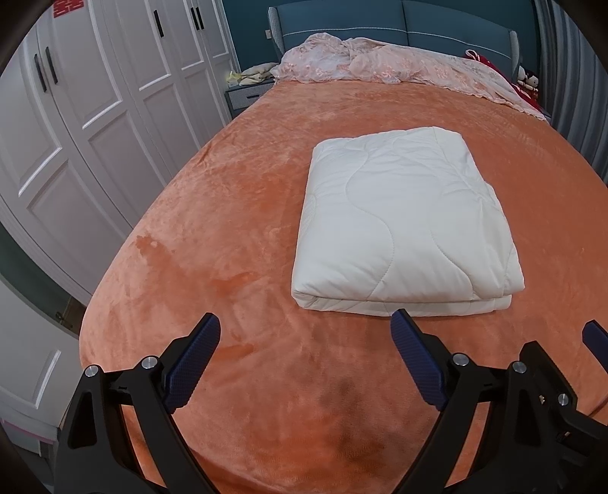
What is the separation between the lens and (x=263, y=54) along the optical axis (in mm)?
1441

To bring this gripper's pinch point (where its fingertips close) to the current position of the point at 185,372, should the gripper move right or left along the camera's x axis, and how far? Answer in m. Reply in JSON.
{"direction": "left", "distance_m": 0.043}

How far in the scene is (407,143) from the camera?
288mm

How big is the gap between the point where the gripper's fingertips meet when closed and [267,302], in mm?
169

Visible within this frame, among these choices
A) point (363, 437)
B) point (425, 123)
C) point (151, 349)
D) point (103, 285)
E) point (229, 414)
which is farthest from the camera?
point (425, 123)

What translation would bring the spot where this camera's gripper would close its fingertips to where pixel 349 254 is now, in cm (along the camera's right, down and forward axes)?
(4.3, -2.7, 8.5)

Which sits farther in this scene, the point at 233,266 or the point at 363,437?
the point at 233,266

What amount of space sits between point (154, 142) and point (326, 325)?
1333 millimetres

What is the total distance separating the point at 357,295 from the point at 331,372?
8.9 centimetres

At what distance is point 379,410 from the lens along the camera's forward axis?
0.18 metres

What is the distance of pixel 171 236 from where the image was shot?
1.306ft

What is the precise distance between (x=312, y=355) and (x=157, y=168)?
51.83 inches

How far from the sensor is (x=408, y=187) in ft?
0.76

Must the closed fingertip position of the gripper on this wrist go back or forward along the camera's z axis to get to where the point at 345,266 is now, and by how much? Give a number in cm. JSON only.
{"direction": "forward", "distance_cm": 8.4}

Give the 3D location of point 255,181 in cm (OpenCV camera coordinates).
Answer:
(-9.9, -13.8, 47.1)

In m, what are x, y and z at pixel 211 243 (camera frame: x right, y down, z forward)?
(-0.154, -0.005, 0.371)

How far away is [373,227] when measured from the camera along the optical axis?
0.22 metres

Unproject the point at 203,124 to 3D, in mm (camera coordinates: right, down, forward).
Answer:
(-711, -877, 1401)

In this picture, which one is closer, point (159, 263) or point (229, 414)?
point (229, 414)

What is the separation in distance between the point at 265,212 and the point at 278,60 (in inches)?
70.53

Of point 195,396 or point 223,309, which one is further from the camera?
point 223,309

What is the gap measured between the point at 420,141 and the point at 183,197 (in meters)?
0.49

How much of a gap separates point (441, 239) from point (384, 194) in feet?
0.26

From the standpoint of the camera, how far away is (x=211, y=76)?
4.393 ft

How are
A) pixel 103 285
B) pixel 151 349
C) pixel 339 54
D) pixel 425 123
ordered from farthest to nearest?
pixel 339 54, pixel 425 123, pixel 103 285, pixel 151 349

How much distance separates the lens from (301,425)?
183 millimetres

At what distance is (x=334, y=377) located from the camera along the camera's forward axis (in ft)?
0.71
